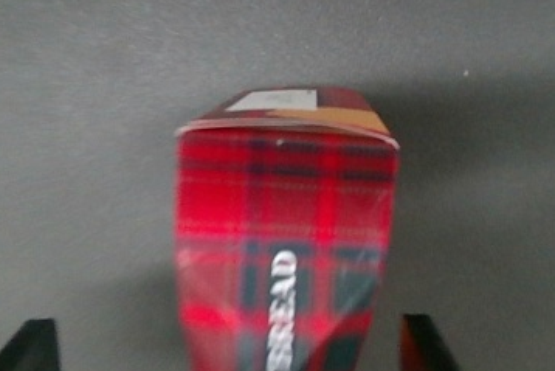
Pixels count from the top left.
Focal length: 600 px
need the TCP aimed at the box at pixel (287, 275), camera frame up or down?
Up, in its own frame.
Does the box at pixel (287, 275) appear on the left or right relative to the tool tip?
My answer: right.
